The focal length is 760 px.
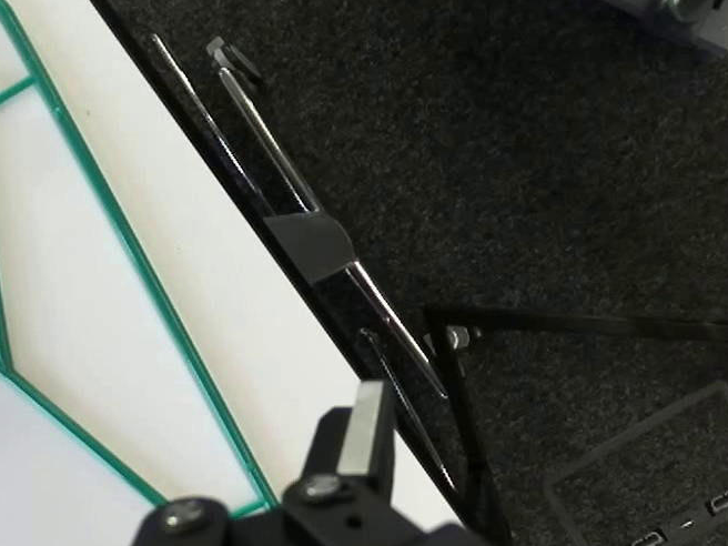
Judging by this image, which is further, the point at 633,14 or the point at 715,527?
the point at 715,527

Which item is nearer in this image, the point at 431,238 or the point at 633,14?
the point at 633,14

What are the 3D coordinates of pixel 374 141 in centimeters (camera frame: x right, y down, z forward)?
(1.9, -20.4, 120.4)

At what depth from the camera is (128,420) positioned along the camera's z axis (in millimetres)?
508

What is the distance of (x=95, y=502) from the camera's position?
0.520m

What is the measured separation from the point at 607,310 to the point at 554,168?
0.239 m

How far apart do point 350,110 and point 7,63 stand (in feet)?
2.455

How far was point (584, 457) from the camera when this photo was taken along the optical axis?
119.9 cm

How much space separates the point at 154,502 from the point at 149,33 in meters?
0.928

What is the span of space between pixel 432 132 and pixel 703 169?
0.417 m

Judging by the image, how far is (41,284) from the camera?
50.8 cm

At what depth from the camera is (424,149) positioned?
119.1 cm

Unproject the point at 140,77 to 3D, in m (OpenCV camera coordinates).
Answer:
(-0.131, -0.116, 0.478)

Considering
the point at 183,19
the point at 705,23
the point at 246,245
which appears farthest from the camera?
the point at 183,19

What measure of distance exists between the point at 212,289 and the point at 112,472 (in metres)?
0.144

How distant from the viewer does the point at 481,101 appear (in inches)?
45.92

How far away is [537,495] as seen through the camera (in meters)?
1.220

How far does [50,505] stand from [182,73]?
86.0cm

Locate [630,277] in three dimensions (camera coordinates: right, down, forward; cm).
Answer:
(41.9, 0.7, 115.4)

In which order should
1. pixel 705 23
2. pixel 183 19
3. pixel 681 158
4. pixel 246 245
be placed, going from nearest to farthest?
pixel 246 245
pixel 705 23
pixel 681 158
pixel 183 19

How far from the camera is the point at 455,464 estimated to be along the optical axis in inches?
47.62

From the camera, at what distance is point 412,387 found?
120.0cm

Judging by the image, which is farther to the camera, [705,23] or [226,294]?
[705,23]
